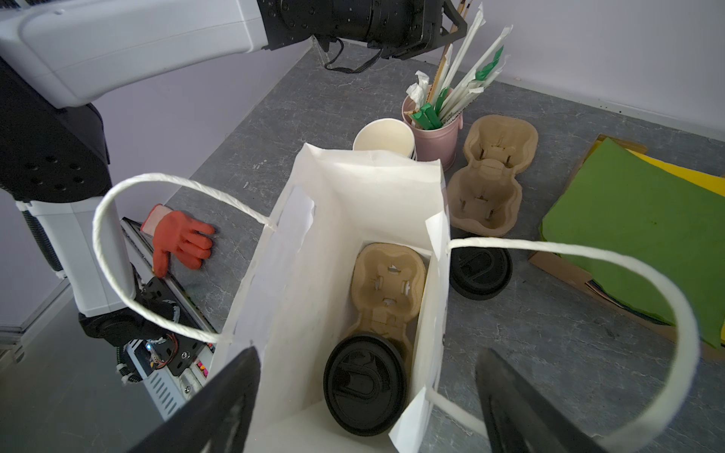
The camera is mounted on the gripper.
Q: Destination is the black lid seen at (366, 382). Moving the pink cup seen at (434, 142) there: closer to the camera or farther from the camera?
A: Closer
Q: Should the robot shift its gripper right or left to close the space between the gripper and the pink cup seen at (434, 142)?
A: Right
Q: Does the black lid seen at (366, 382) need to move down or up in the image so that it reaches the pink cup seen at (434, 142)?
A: Up
